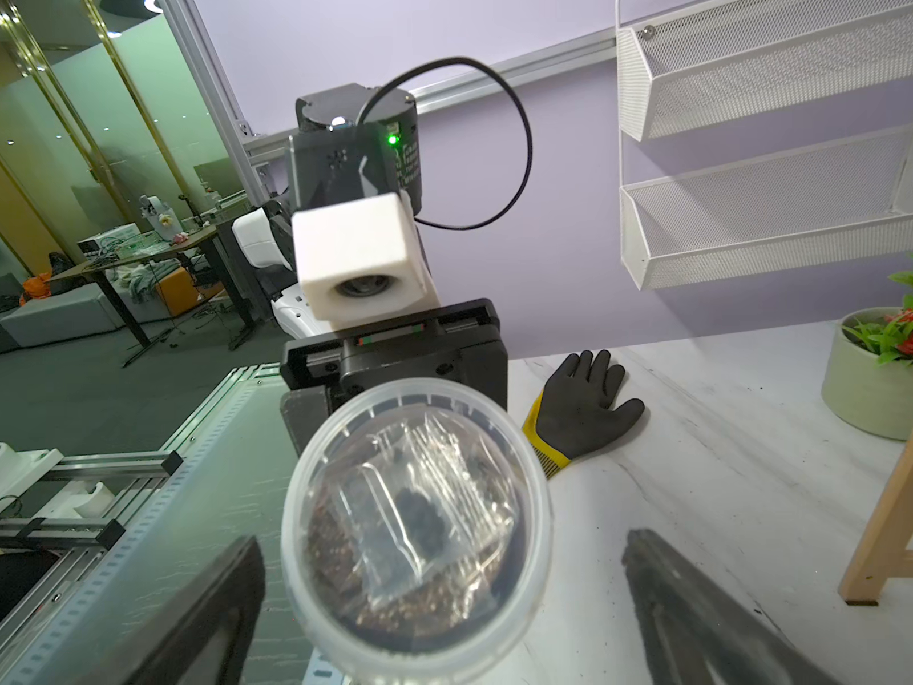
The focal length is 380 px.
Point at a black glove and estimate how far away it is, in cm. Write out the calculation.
Position in the image: (582, 403)
Edges: (556, 369), (601, 450)
Size in the image = sqrt((601 - 556)^2 + (450 - 369)^2) = 93 px
Real size ≈ 13.2 cm
Depth = focal length * real size / size in the image = 380 * 13.2 / 93 = 53.9 cm
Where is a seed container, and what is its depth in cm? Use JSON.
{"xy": [416, 534], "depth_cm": 9.7}
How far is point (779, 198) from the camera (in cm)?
50.0
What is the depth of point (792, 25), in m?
0.420
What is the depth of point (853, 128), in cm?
46.2
